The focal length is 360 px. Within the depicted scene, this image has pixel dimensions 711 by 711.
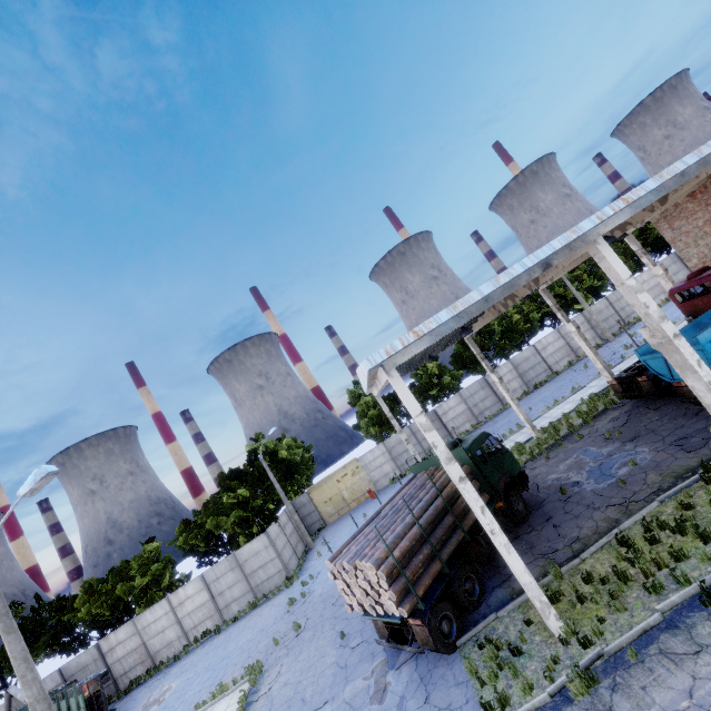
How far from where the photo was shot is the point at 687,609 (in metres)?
7.58

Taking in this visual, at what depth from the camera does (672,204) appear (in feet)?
66.7

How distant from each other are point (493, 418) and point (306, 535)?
787 inches

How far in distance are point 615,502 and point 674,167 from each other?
10397 millimetres

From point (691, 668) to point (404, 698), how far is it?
6.92 meters

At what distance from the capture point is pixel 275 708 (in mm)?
12818

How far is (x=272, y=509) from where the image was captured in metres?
29.2

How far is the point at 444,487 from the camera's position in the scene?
12.8m

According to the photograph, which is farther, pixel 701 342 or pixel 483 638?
pixel 701 342

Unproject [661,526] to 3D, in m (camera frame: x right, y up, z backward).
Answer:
(8.44, -4.74, -9.82)

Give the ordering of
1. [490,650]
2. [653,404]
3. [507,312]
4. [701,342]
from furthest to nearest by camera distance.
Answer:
1. [507,312]
2. [653,404]
3. [701,342]
4. [490,650]

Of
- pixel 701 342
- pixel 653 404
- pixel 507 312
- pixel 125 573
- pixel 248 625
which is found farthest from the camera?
pixel 507 312

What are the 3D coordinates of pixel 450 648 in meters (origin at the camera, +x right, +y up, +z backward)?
(2.71, -8.40, -10.18)

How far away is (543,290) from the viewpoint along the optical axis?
76.7 ft

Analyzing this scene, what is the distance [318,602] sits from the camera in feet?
62.4

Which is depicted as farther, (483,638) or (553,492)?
(553,492)

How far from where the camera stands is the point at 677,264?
122 feet

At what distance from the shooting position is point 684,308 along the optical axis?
64.6 feet

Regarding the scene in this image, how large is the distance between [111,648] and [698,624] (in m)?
33.7

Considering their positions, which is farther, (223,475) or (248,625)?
(223,475)

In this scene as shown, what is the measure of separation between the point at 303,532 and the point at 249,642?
33.9ft

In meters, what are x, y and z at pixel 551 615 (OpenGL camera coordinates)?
(4.77, -6.36, -8.67)

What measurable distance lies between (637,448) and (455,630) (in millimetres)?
10283
